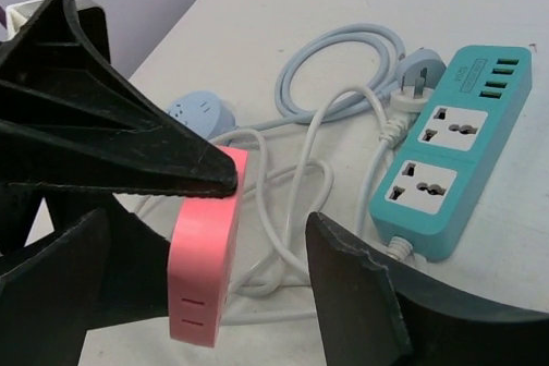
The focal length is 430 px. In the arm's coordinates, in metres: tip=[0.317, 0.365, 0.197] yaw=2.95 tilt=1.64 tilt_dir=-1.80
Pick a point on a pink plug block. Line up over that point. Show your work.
Pink plug block: at (203, 247)
Spot straight below the gripper: (205, 222)
Offset right in the picture ~ 0.008 m
Offset up in the picture ~ -0.021 m
Picture right, in the arm's axes = (cos(yaw), sin(yaw)) = (cos(2.95), sin(2.95)) = (-0.982, 0.190)
Picture up, in the arm's axes = (-sin(yaw), cos(yaw)) = (-0.190, -0.982)
Move = offset right * picture right + offset up * picture up = 0.008 * (-0.982, 0.190) + (-0.021) * (-0.190, -0.982) = (-0.004, 0.022) m
New position = tip + move = (0.317, 0.365) + (-0.004, 0.022) = (0.313, 0.387) m
Distance to move = sqrt((-0.004)**2 + 0.022**2) = 0.022 m
Lined up before moving (within 0.02 m)? 0.022 >= 0.02, so no
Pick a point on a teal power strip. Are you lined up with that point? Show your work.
Teal power strip: at (430, 190)
Spot straight below the gripper: (205, 222)
Offset right in the picture ~ 0.073 m
Offset up in the picture ~ 0.089 m
Picture right, in the arm's axes = (cos(yaw), sin(yaw)) = (cos(2.95), sin(2.95)) = (-0.982, 0.190)
Picture up, in the arm's axes = (-sin(yaw), cos(yaw)) = (-0.190, -0.982)
Move = offset right * picture right + offset up * picture up = 0.073 * (-0.982, 0.190) + 0.089 * (-0.190, -0.982) = (-0.089, -0.074) m
New position = tip + move = (0.317, 0.365) + (-0.089, -0.074) = (0.228, 0.291) m
Distance to move = sqrt((-0.089)**2 + (-0.074)**2) = 0.116 m
Lined up (within 0.02 m)? 0.116 >= 0.02, so no
